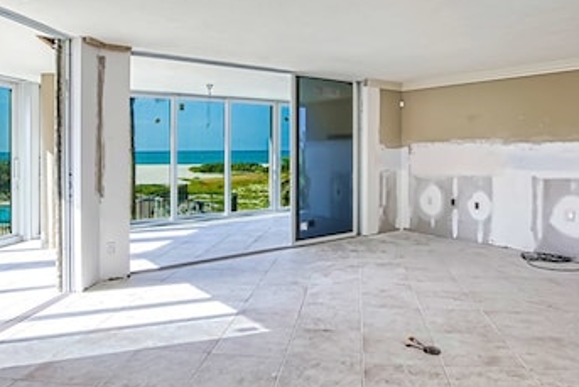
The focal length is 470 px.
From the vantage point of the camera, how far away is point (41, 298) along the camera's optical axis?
4.10 metres

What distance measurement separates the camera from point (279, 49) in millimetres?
4866

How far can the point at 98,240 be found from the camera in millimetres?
4548

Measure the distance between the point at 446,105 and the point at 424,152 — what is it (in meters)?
0.77

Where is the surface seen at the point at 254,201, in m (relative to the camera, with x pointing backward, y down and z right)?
(-10.08, 0.17, -0.81)

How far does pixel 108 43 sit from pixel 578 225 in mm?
5657

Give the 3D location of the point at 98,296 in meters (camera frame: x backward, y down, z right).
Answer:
(-4.17, 0.93, -1.74)

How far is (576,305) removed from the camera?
4.17m

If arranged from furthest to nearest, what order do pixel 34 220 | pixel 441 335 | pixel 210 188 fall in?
1. pixel 210 188
2. pixel 34 220
3. pixel 441 335

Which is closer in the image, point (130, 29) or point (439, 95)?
point (130, 29)

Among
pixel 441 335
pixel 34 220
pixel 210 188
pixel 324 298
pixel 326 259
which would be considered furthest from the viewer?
pixel 210 188

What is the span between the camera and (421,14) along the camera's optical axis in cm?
364

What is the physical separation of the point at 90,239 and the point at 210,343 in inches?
76.5

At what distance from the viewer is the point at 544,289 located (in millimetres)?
4615

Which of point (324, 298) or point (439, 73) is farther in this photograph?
point (439, 73)

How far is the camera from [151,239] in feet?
23.2

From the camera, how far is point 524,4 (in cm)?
343

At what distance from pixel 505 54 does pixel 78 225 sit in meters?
4.87

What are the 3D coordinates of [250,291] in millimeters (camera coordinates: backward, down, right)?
(-4406, 907, -382)

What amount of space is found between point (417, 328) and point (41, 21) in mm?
3785

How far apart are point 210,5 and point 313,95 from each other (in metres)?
3.50

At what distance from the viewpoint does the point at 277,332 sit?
11.2 ft

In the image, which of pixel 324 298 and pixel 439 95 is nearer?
pixel 324 298
